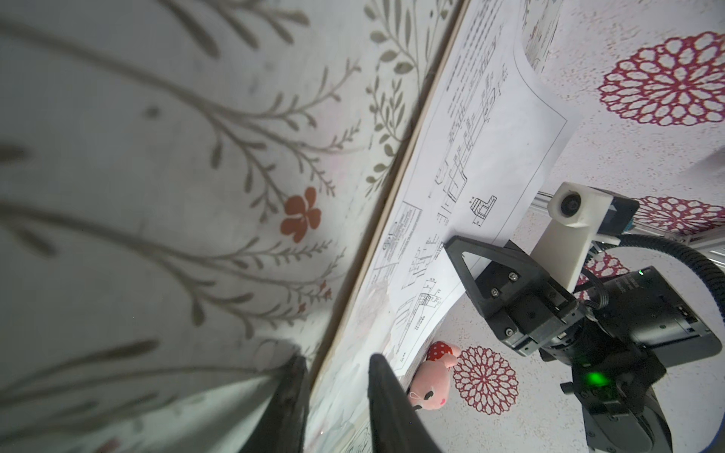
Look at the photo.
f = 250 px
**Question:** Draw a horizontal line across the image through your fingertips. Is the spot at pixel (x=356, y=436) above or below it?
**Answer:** Below

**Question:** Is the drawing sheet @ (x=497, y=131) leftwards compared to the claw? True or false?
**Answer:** False

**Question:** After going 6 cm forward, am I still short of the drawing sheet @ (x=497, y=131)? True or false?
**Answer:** True

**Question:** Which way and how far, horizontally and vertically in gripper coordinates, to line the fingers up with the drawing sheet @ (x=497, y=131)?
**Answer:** Right: 12.1 cm / up: 6.1 cm

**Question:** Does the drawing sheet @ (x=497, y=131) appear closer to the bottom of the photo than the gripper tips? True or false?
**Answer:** False

